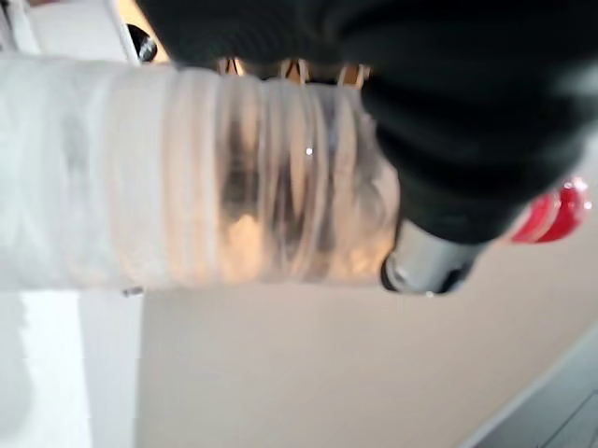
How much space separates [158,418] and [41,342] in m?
0.106

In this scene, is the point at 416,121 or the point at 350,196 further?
the point at 350,196

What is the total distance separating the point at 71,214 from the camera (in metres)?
0.073

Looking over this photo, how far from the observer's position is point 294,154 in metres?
0.077

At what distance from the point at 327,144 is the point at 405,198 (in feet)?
0.083

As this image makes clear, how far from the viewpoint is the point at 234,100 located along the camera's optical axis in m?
0.076

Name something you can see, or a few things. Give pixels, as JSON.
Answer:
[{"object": "clear red-capped bottle", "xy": [216, 177]}]

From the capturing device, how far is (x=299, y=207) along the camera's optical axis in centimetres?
8.0

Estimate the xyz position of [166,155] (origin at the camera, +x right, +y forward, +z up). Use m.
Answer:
(-0.034, 0.071, 0.021)

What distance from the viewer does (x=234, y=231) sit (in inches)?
3.14

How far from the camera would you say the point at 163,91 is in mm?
74

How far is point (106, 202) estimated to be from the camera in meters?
0.072

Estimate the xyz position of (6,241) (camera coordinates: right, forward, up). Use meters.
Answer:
(-0.075, 0.073, 0.000)

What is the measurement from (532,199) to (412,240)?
27 millimetres

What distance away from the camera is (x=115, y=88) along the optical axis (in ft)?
0.236

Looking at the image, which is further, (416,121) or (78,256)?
(78,256)

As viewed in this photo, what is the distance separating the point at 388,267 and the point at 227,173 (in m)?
0.054

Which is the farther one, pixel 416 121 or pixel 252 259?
pixel 252 259
